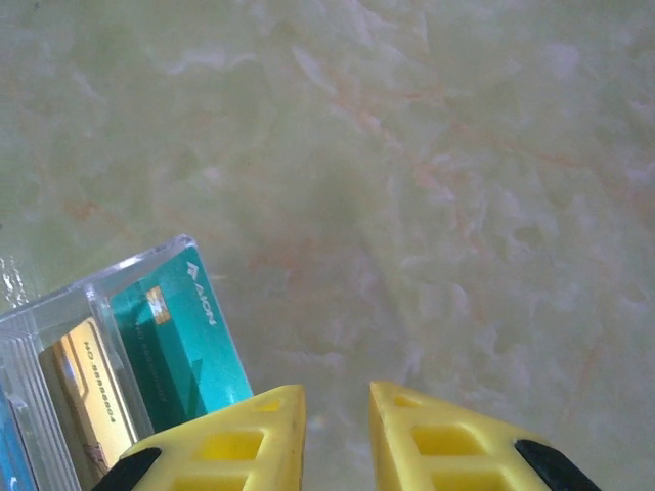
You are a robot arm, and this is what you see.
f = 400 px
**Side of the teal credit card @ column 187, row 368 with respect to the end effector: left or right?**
left

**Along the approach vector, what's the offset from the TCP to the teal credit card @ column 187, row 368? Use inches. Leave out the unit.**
0.9

